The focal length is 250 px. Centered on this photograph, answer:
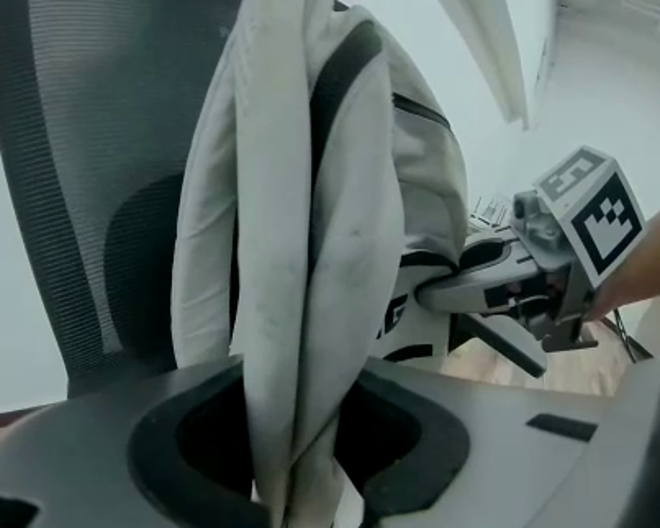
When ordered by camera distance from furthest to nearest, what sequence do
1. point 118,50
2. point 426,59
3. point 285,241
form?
point 426,59, point 118,50, point 285,241

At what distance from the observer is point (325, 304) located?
3.29 inches

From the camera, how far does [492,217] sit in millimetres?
2714

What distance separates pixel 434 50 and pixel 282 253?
3.182 ft

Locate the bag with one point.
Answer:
(416, 182)

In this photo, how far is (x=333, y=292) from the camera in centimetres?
8.4

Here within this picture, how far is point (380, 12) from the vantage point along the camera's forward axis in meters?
0.431

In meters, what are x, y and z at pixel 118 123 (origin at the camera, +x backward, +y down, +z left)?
(-0.139, -0.116, 0.174)

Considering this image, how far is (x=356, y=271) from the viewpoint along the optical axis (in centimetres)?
8.5

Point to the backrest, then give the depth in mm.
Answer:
(66, 125), 110 mm

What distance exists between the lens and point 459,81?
846mm

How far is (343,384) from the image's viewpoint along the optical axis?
3.22 inches

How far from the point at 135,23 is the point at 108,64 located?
51 mm

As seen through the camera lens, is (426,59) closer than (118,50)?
No

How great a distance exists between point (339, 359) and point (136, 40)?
0.954 feet

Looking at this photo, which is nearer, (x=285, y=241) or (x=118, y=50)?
(x=285, y=241)

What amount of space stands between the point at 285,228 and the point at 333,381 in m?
0.053

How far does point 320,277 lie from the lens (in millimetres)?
83

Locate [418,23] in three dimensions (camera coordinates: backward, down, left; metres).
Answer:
(-0.521, -0.681, -0.292)
